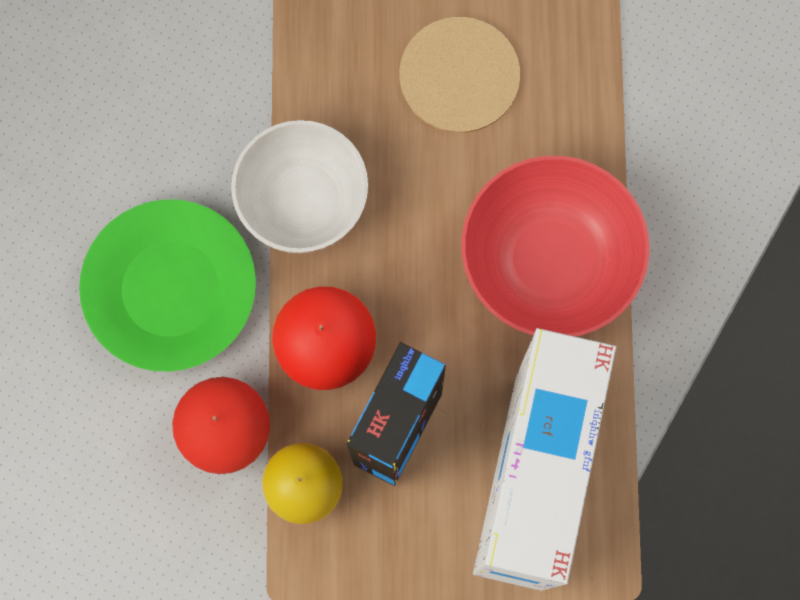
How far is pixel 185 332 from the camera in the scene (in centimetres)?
126.9

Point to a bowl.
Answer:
[299, 186]

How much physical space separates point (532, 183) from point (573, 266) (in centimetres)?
7.6

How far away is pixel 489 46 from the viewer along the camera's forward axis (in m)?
1.316

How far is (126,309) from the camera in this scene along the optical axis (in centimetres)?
127.4

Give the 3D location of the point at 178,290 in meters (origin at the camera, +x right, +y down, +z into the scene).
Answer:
(-0.182, -0.008, 1.277)

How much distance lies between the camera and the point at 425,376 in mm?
1109

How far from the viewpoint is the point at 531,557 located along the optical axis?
1022 millimetres

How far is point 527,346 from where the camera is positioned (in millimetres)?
1267

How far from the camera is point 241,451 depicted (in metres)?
1.195

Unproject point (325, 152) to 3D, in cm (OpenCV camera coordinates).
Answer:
(-6.2, -12.2, 128.5)

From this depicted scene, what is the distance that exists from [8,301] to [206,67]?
0.257 meters

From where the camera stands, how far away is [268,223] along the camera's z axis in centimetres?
127.9

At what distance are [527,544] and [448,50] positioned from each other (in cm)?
47.5

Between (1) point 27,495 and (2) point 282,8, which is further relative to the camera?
(2) point 282,8

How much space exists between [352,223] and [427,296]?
90mm

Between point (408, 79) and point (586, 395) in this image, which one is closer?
point (586, 395)

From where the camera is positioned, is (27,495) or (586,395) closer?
(586,395)
